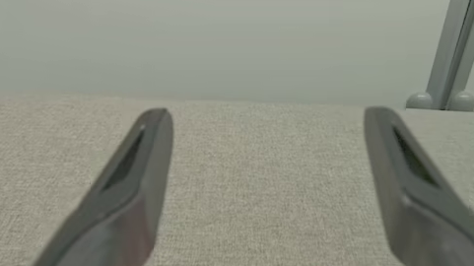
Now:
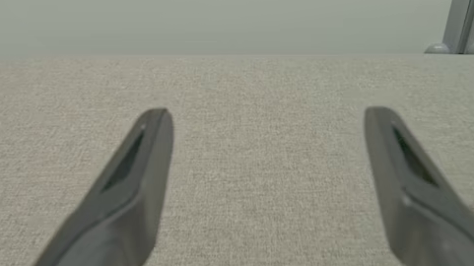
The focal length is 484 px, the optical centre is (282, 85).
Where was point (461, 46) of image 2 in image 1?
[444, 99]
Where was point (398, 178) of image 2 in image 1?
on the gripper
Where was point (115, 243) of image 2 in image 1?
on the gripper
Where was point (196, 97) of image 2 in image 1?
hidden
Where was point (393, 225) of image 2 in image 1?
on the gripper
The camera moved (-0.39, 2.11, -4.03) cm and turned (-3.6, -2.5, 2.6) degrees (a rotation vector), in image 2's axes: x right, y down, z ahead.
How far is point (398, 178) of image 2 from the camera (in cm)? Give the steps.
In image 1: it moves with the camera, so can't triangulate
Depth ≈ 8.6 cm
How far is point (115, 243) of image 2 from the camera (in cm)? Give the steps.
In image 1: it moves with the camera, so can't triangulate
Depth ≈ 7.1 cm
